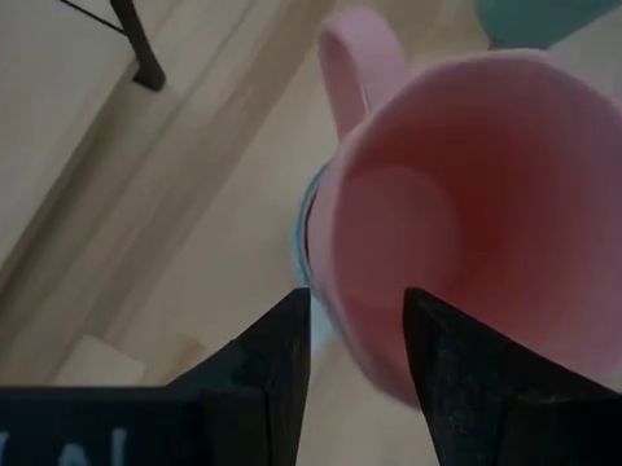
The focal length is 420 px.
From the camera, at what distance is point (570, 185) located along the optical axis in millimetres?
117

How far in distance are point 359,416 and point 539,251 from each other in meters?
0.185

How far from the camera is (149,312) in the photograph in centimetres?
25.6

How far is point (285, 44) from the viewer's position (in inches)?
11.42

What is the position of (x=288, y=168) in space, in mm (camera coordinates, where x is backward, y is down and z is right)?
(-280, -43, -15)

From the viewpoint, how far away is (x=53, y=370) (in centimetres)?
24.3

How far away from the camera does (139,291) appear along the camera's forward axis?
25.6 centimetres

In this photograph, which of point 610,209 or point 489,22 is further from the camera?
point 489,22

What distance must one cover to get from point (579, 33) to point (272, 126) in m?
0.267

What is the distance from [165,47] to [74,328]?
0.184 metres

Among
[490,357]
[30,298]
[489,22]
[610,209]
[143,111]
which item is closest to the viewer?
[490,357]

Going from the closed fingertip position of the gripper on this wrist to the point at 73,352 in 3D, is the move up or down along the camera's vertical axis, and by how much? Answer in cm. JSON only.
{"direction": "down", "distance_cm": 4.9}

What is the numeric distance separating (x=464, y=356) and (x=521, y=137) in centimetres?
7.6

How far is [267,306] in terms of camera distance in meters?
0.268

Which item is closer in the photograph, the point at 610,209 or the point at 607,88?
the point at 610,209

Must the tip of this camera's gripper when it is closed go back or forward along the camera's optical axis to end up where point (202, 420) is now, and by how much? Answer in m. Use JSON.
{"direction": "back", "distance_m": 0.073}

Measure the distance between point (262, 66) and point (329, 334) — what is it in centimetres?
18.5

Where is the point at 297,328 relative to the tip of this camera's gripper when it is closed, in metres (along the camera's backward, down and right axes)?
(0.026, -0.001, -0.016)

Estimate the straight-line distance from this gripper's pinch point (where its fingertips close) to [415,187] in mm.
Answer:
61

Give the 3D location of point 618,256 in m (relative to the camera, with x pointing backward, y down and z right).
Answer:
(-0.109, 0.006, 0.083)

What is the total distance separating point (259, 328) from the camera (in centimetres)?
8.1

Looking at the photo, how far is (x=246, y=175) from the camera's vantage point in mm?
275

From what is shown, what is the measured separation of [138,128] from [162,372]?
0.151 m

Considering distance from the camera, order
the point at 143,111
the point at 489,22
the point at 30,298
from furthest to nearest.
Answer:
the point at 489,22 → the point at 143,111 → the point at 30,298

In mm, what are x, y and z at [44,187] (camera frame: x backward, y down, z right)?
(-211, -23, -132)

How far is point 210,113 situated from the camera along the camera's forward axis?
27.6 centimetres

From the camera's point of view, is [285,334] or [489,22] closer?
[285,334]
